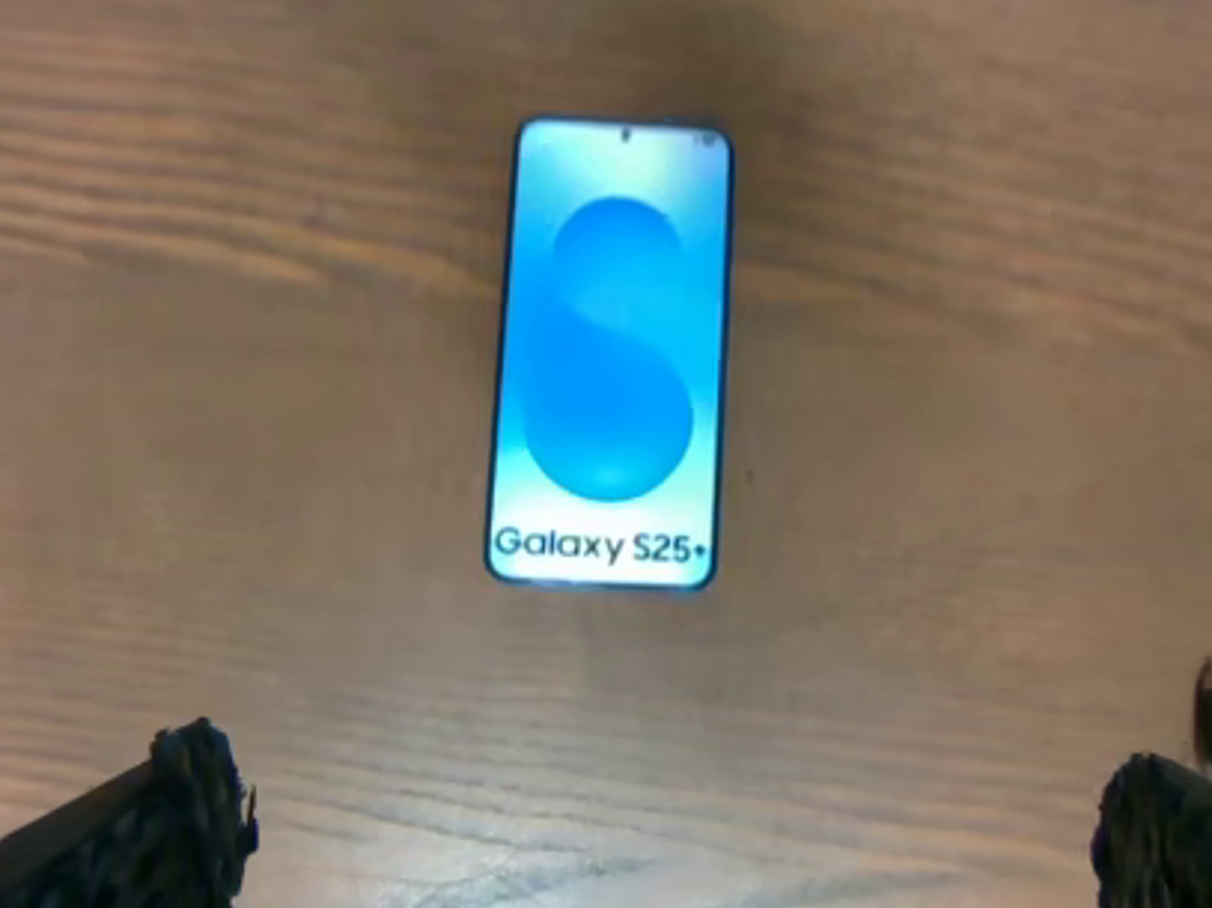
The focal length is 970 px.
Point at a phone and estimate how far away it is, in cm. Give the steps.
Pixel: (614, 314)
Edge pixels: (599, 586), (622, 122)
Size in the image = √((622 − 599)² + (586 − 122)²) = 465 px
Real size ≈ 15.7 cm
Depth = focal length × real size / size in the image = 970 × 15.7 / 465 = 32.8 cm
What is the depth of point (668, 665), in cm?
31.9
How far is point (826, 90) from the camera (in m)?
0.344
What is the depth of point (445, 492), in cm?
32.1
